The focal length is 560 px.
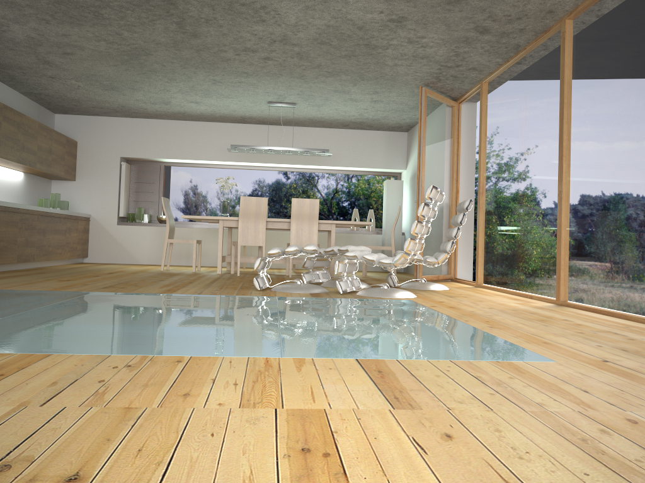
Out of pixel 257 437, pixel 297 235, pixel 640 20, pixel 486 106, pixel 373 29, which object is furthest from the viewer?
pixel 297 235

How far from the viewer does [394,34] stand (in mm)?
5276

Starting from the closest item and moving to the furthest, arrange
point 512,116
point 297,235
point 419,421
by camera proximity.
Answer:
point 419,421, point 512,116, point 297,235

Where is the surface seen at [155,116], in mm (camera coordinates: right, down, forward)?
(-2734, -1787, 9162)

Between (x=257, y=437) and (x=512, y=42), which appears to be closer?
(x=257, y=437)

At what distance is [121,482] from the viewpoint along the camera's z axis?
101cm

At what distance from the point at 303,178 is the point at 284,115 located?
5.06 feet

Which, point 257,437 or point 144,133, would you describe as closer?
point 257,437

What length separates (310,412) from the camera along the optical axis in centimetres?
147

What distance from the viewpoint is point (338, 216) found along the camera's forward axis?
33.0ft

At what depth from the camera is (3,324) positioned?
8.91 feet

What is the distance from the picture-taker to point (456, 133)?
296 inches

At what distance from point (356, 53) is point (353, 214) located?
4.24m

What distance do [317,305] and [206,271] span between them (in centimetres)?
422

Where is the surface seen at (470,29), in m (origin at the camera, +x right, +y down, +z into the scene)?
(1.35, -1.79, 5.09)

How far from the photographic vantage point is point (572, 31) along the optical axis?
15.3 feet

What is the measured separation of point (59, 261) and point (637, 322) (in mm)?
7469

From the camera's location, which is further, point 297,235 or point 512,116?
point 297,235

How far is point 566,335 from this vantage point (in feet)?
9.75

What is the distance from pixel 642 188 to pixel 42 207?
22.4 feet

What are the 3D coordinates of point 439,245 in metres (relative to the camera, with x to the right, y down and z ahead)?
(1.51, 0.27, 7.20)

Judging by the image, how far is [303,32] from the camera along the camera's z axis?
209 inches

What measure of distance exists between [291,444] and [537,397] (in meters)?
0.86
